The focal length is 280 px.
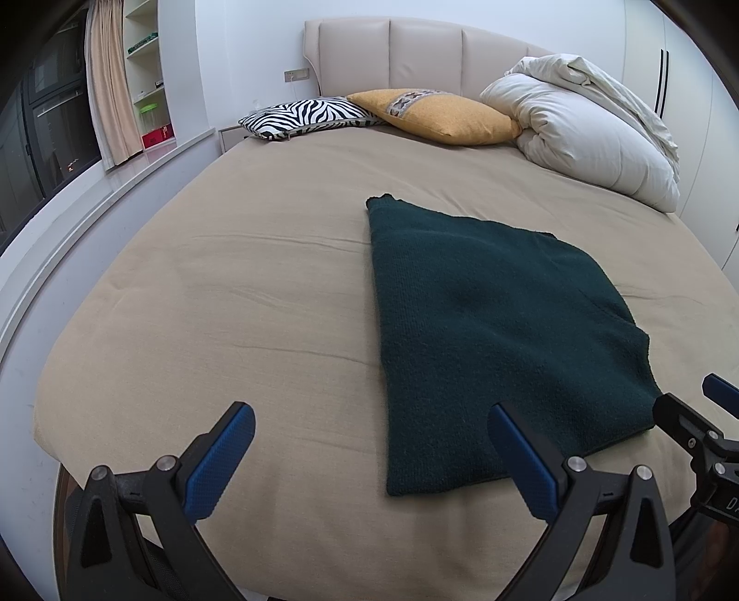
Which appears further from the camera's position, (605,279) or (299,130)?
(299,130)

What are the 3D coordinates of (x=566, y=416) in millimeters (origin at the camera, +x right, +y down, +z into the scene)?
(134, 66, 150)

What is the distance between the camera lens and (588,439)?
0.449ft

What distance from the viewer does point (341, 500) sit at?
134mm

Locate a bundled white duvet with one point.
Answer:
(590, 134)

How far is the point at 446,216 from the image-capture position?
31.1cm

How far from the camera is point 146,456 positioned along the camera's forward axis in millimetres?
136

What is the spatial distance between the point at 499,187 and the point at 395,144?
0.269 m

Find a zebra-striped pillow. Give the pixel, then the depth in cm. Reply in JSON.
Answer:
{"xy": [309, 118], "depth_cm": 60.2}

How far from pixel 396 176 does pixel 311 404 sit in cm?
37.4

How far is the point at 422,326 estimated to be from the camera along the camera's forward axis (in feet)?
0.661

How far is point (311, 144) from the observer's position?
0.544 m

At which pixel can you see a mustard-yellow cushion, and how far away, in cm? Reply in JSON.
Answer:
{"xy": [439, 115], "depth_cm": 51.4}

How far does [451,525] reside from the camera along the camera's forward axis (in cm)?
12.2

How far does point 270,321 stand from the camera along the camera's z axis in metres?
0.214

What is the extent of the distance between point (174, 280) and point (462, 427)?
0.303 meters

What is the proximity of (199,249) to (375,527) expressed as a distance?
0.325 m

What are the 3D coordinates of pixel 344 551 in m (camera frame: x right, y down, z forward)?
(-0.013, 0.125, 0.114)

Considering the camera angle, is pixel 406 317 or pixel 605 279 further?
pixel 605 279

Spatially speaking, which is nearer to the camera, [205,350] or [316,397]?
[316,397]

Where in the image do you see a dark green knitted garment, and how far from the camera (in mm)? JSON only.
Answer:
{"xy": [499, 333], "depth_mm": 198}

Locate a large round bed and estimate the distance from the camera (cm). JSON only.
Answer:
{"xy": [230, 296], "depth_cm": 23.2}
